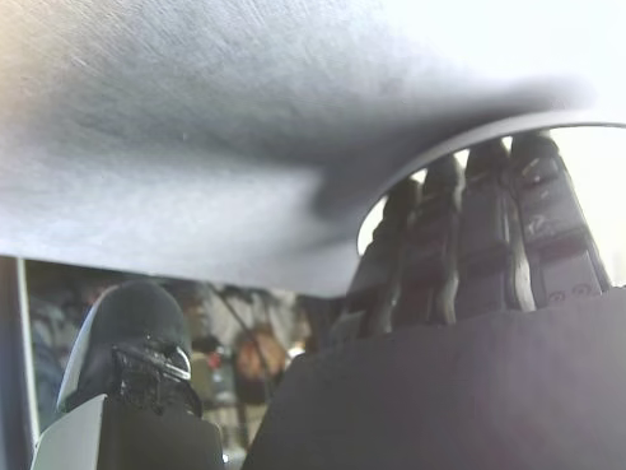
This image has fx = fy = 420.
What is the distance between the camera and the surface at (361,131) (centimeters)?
17.2 cm.
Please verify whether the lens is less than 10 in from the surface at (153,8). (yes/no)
Yes.
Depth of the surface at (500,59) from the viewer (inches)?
5.3 in.
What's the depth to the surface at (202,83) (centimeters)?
13.0 cm.
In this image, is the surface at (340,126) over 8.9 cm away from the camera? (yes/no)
Yes.
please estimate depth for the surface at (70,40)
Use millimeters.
107 mm.
